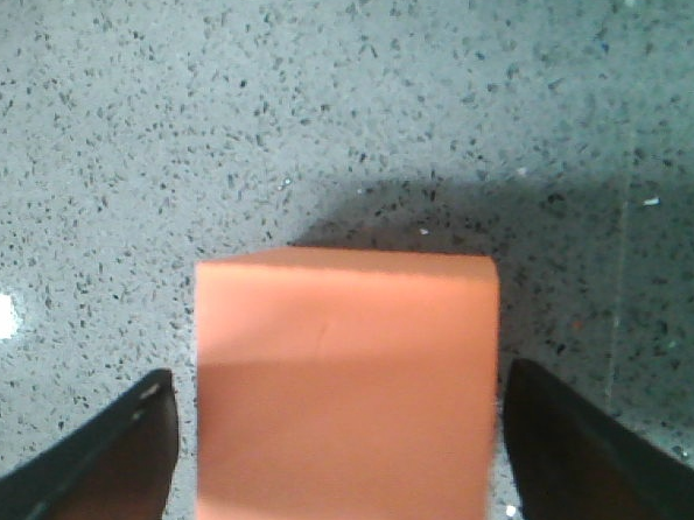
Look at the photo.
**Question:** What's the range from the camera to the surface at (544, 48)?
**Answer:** 15.2 cm

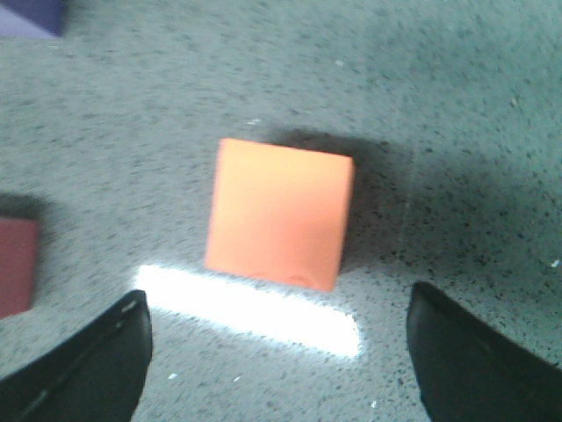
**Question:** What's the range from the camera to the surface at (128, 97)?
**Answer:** 26.7 cm

